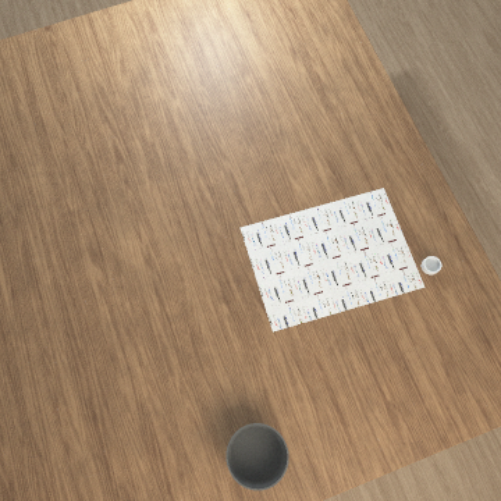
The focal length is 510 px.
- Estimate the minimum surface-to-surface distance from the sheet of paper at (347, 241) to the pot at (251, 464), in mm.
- about 162 millimeters
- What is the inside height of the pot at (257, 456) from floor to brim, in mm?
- about 47 millimeters
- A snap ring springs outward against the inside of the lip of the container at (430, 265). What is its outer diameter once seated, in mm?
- about 28 millimeters
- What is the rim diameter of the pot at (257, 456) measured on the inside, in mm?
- about 95 millimeters
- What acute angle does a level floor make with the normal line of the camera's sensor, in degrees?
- about 73 deg
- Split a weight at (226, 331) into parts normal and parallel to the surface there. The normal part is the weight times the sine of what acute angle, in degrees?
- about 90 deg
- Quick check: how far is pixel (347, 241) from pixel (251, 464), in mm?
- about 438 millimeters
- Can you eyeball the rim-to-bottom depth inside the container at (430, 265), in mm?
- about 11 millimeters
